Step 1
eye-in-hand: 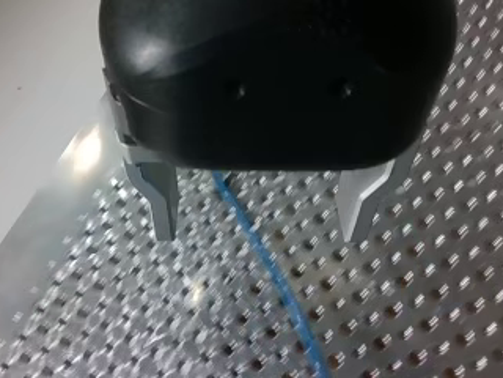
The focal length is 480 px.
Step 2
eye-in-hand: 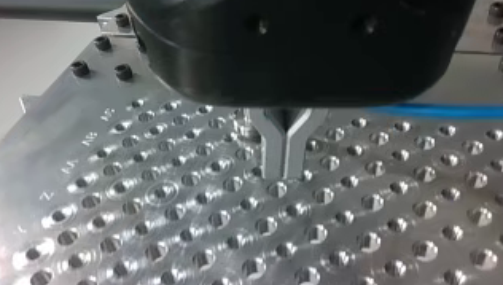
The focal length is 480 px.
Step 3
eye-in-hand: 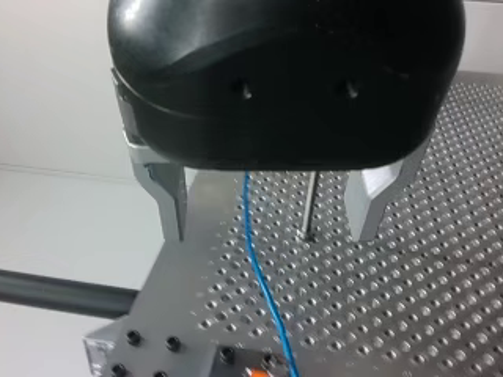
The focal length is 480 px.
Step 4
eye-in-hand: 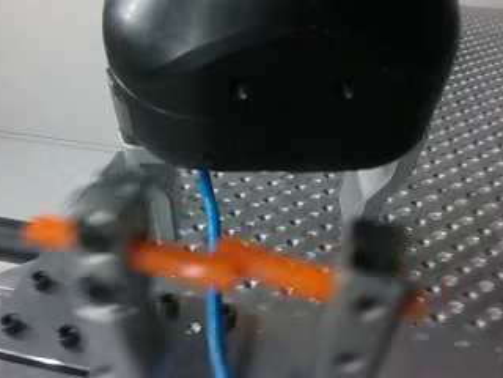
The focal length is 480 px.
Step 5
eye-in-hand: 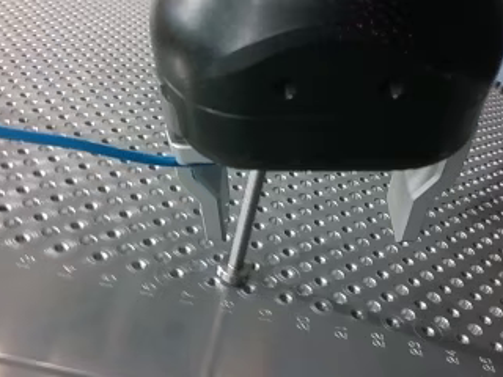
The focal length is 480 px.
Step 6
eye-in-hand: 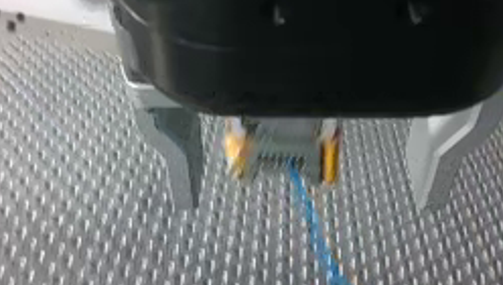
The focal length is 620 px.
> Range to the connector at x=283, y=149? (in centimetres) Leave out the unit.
37.3
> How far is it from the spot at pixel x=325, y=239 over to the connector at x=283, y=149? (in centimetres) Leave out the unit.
16.5
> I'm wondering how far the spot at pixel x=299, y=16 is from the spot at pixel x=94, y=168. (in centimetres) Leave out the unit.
48.0
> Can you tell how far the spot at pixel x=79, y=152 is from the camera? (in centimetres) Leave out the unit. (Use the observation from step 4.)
163.5
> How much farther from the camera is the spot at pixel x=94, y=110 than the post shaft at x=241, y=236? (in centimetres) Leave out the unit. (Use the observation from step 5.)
14.6
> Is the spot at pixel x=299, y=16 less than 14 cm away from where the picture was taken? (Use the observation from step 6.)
yes
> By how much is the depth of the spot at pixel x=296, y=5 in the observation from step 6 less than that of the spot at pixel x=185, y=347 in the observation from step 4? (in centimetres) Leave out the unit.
14.5
